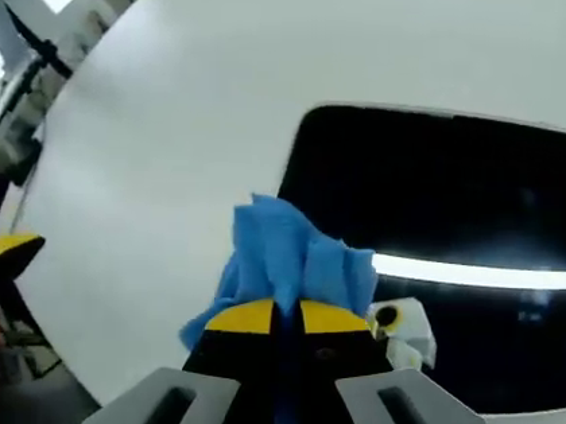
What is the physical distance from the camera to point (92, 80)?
38.4 cm

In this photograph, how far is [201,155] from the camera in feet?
0.67

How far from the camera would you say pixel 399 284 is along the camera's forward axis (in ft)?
0.40

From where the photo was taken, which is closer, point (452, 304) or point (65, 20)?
point (452, 304)

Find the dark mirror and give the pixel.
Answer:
[475, 210]

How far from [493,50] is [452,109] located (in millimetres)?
82

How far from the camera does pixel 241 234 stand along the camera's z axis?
0.13 m

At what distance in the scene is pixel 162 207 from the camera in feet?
0.65

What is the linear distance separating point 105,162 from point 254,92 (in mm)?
174

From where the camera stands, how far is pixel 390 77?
0.563 feet

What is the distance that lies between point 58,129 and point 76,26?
454.8cm

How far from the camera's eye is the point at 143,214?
0.20 m

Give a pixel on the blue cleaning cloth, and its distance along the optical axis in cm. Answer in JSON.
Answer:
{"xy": [285, 257], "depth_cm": 12.0}

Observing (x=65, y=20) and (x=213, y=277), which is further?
(x=65, y=20)

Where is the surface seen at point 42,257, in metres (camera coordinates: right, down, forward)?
(-0.278, 0.066, 0.241)

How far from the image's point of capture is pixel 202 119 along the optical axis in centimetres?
22.0

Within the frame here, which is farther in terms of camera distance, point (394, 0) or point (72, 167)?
point (72, 167)

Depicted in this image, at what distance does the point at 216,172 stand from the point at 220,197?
2.0 centimetres

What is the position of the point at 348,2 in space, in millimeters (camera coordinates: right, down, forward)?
(69, -207, 222)
